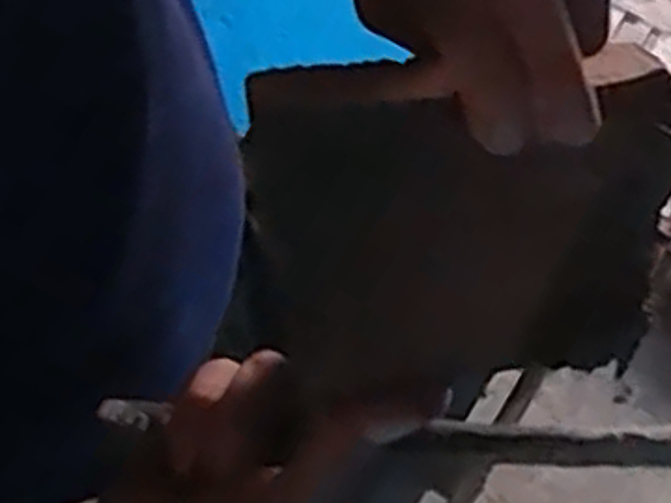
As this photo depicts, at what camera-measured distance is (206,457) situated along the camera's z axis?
1.305ft

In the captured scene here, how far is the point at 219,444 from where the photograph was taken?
399 mm

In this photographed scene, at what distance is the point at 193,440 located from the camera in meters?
0.40

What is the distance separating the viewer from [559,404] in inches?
86.90

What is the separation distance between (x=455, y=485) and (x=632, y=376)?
3.506 ft

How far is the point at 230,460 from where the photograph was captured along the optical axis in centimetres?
39.5

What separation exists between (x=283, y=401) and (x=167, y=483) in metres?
0.05

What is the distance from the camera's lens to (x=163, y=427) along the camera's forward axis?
0.41 metres

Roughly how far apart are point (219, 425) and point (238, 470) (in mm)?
18

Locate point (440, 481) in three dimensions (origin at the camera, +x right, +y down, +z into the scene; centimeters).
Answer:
(13.1, 28.6, 135.9)

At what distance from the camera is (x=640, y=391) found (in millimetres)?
2239

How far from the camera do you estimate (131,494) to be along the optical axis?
397mm

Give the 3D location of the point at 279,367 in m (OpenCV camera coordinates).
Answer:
(-0.020, 0.043, 0.406)

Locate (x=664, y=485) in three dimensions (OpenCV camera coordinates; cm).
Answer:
(62.9, 44.7, 206.3)

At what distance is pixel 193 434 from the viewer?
0.40 m
